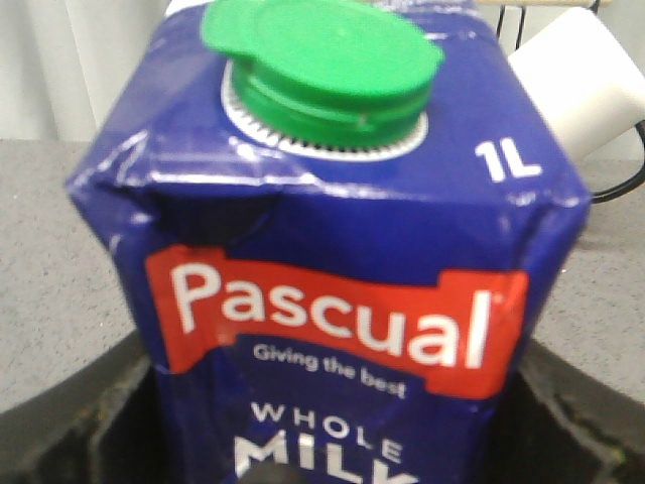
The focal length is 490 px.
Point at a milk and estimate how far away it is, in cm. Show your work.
Location: (333, 252)
Opposite edges: (101, 242), (574, 242)
Apparent size = 574 - 101 = 473 px
Actual size ≈ 5.7 cm
Distance = focal length × actual size / apparent size = 490 × 5.7 / 473 = 5.9 cm
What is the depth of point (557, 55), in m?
0.30
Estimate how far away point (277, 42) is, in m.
0.06
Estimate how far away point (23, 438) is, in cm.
6.2
